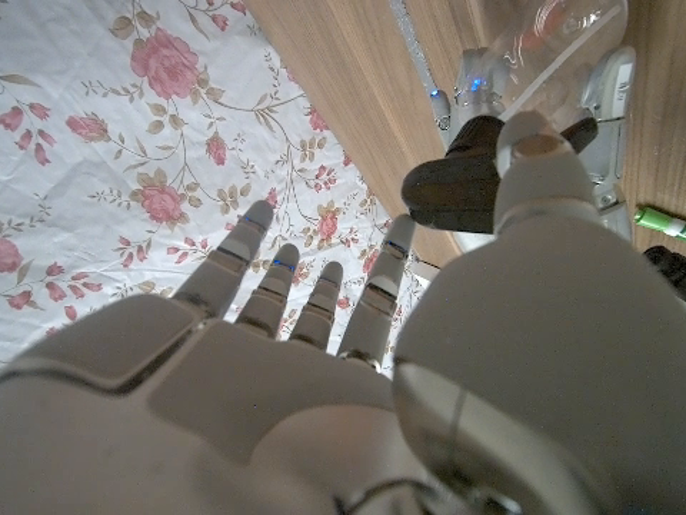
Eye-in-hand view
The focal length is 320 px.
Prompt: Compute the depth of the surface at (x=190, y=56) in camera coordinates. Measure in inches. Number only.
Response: 18.0

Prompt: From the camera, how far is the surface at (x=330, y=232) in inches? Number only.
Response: 28.4

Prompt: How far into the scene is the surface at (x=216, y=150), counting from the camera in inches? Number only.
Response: 20.5

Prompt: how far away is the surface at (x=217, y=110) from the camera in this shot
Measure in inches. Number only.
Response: 19.8

